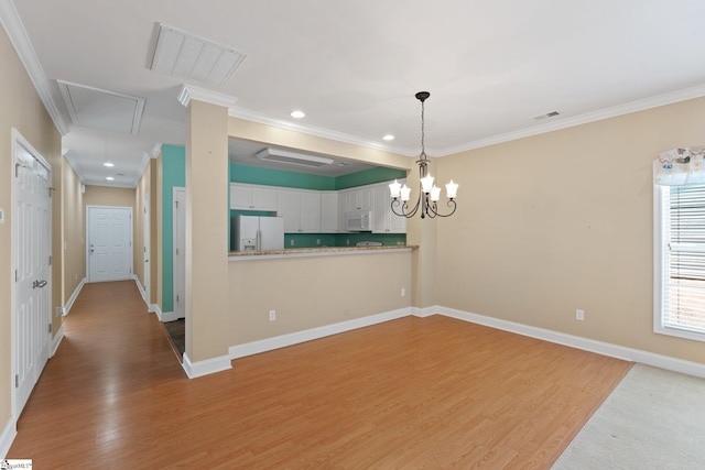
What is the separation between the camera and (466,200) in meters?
5.06

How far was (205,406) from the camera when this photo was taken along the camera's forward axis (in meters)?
2.58

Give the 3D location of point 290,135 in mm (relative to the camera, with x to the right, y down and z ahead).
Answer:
(-769, -1225, 3973)

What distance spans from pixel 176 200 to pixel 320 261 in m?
2.59

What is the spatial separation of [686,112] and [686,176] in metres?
0.64

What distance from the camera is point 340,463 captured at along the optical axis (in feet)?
6.40

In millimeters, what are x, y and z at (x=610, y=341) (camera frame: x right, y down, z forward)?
(2895, 1198, 3604)

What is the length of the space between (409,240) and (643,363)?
10.6ft

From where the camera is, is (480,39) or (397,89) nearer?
(480,39)

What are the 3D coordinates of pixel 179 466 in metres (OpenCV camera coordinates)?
(-1.03, 1.38, 1.91)

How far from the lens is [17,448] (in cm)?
205

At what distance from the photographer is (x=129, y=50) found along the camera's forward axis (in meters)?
2.40

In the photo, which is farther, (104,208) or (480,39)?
(104,208)

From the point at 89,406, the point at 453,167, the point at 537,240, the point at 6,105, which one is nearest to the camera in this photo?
the point at 6,105

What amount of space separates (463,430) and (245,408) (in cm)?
166

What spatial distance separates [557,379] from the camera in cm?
305

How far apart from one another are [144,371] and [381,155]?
4.04 meters

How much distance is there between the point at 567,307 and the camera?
12.9 ft

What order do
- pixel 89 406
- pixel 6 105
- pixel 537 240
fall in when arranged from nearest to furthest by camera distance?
pixel 6 105 < pixel 89 406 < pixel 537 240

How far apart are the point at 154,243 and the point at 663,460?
6449mm

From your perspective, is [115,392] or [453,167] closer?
[115,392]

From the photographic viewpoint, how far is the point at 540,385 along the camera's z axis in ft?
9.59

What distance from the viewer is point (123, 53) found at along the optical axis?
244cm
